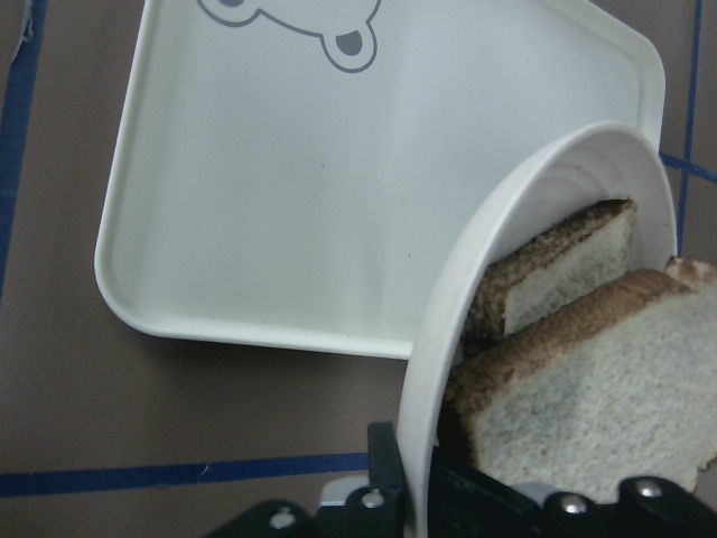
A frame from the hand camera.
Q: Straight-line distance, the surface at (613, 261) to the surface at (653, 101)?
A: 25.8 cm.
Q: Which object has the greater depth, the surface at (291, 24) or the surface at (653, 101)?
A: The surface at (653, 101).
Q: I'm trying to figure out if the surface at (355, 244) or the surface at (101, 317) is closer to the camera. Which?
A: The surface at (101, 317).
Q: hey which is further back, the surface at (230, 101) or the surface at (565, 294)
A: The surface at (230, 101).
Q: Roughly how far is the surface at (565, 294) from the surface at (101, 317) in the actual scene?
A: 20.5 cm.
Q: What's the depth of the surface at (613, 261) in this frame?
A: 23.2 cm.
